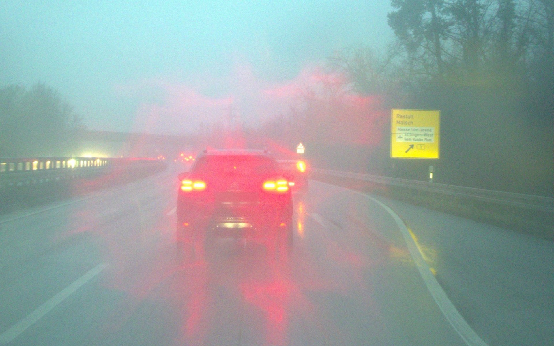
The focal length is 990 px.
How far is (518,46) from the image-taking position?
44.1 meters

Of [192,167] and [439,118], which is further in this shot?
[439,118]

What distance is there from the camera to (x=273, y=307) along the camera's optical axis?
14.0 meters

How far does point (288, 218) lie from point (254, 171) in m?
0.84

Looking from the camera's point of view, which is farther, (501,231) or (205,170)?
(501,231)

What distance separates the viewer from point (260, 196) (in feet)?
46.3

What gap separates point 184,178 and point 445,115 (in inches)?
1269

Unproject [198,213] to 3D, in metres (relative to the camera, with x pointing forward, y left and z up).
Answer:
(14.18, 1.10, -0.62)

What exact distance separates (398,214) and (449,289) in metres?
4.04

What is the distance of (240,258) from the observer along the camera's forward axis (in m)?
14.1

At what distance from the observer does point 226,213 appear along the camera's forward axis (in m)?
14.0

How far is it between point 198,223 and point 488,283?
32.3m

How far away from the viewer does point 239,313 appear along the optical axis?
13997 millimetres

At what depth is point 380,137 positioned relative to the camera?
45289 millimetres

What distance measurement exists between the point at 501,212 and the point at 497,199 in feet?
2.01

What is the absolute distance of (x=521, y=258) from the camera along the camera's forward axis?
44.2 m

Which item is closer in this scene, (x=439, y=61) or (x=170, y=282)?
(x=170, y=282)

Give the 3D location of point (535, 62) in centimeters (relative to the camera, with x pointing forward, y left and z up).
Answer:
(4400, -1159, 473)

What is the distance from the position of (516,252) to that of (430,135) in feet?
21.4

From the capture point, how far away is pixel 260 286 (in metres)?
14.1

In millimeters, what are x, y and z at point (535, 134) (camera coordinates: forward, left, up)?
(44432, -11699, 1548)
